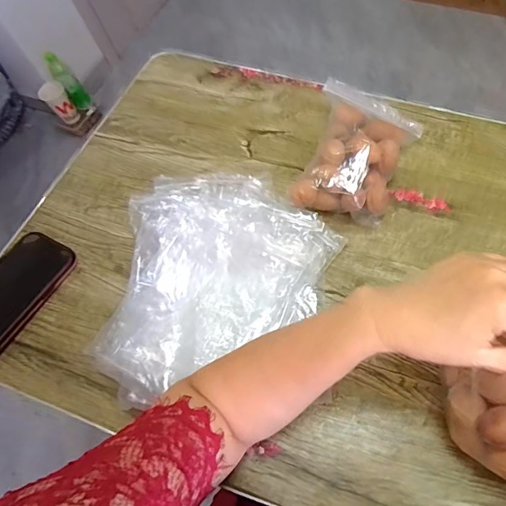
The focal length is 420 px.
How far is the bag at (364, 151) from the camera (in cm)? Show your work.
Edge pixels: (369, 94), (316, 211)
Real size: about 16.4 cm
Size in the image = sqrt((369 - 316)^2 + (211 - 94)^2) = 128 px
Depth = focal length * real size / size in the image = 420 * 16.4 / 128 = 53.8 cm
